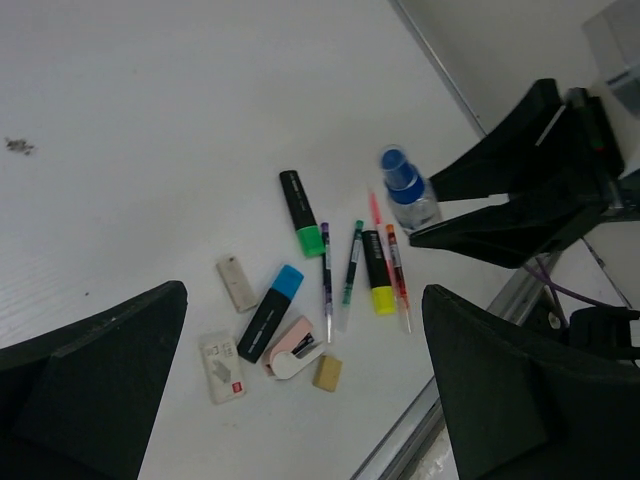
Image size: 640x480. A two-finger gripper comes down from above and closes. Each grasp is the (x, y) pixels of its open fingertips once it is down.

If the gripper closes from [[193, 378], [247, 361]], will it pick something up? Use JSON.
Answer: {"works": true}

